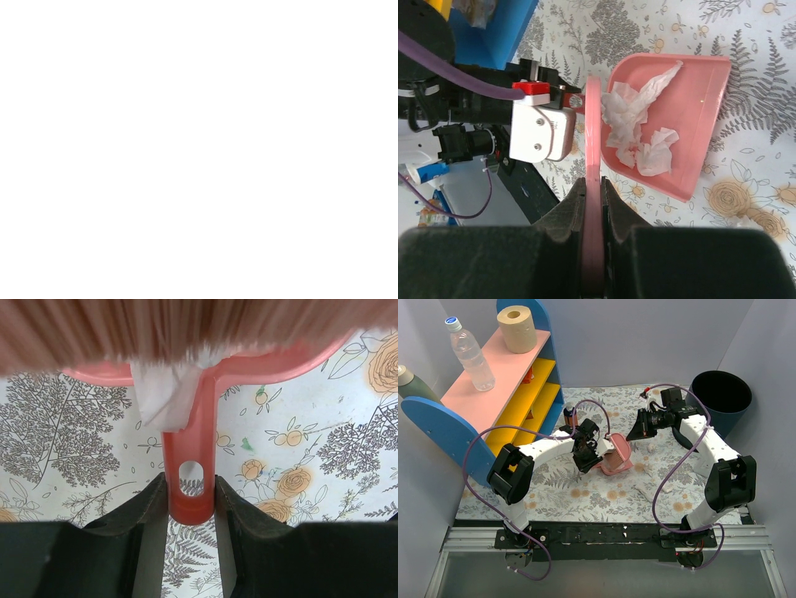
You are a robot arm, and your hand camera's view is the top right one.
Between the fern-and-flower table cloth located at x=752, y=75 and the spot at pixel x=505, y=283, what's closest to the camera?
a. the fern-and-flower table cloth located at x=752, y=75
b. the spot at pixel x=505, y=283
b
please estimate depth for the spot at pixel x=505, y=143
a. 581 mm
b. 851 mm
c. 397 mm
a
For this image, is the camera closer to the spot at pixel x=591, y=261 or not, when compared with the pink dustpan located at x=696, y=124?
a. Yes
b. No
a
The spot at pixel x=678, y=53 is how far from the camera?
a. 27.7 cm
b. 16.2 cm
a
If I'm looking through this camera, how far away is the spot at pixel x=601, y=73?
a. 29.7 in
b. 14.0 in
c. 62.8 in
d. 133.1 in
b
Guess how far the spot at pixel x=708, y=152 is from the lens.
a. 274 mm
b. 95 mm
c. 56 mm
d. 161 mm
a
